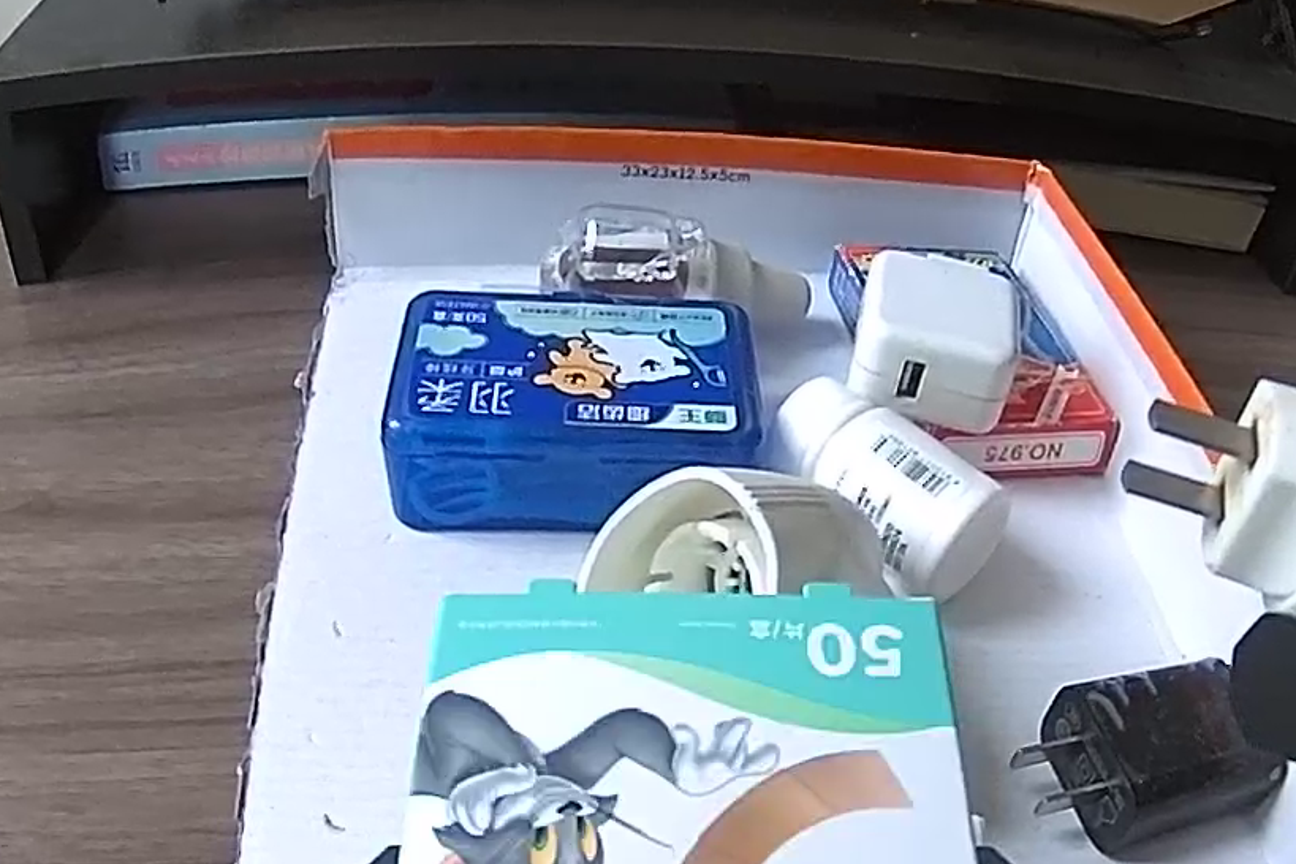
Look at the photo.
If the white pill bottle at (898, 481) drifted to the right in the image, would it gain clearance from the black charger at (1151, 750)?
No
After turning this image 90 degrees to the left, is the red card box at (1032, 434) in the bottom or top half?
Top
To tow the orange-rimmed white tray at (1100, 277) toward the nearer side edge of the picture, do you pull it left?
No
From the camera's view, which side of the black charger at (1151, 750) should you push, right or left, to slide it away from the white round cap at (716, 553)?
Left
